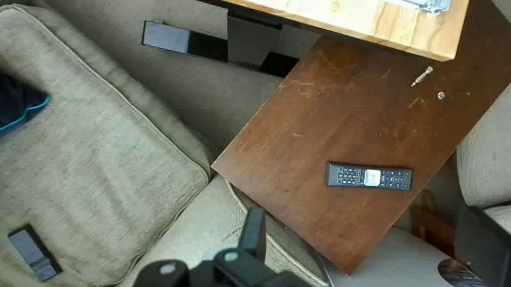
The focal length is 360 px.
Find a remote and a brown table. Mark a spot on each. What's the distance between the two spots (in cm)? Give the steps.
Remote: pixel (369, 177), depth ≈ 78.4 cm
Brown table: pixel (332, 127), depth ≈ 76.4 cm
Offset in the image plane ≈ 13.4 cm
Depth offset = 78.4 − 76.4 = 2.0 cm
Total distance = √(offset in the image plane² + depth offset²) = √(13.4² + 2.0²) = 13.5 cm
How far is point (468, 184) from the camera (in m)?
1.127
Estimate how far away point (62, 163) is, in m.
0.774
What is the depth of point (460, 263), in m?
1.131
